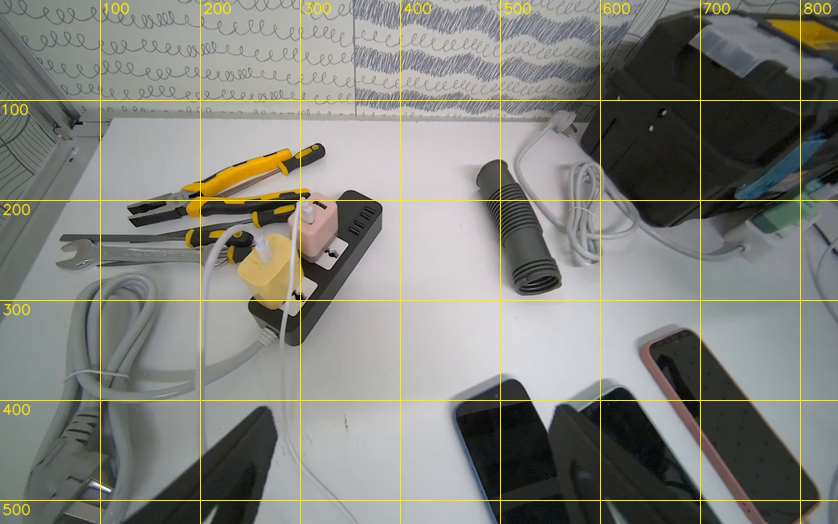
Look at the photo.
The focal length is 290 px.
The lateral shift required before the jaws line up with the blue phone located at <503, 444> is 7.3 cm to the right.
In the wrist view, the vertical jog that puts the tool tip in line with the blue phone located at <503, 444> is 14.8 cm down.
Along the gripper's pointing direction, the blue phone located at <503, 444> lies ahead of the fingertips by 8.6 cm.
